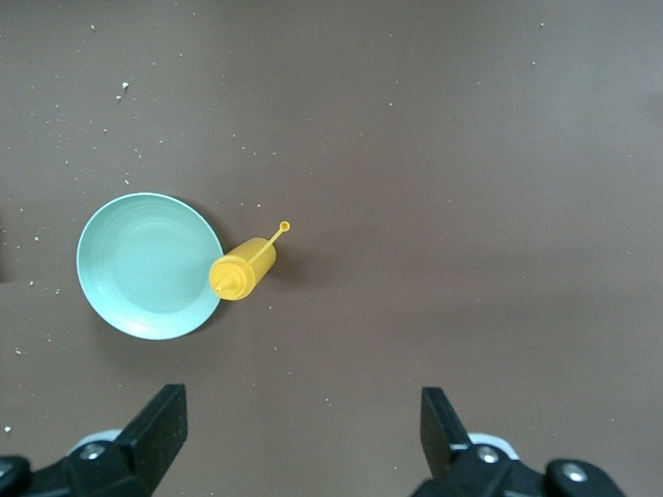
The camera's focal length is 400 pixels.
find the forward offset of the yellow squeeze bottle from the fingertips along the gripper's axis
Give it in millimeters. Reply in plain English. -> 234 millimeters along the approach axis.
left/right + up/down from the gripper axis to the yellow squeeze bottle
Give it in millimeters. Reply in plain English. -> Move 84 millimeters left and 10 millimeters up to align with the yellow squeeze bottle.
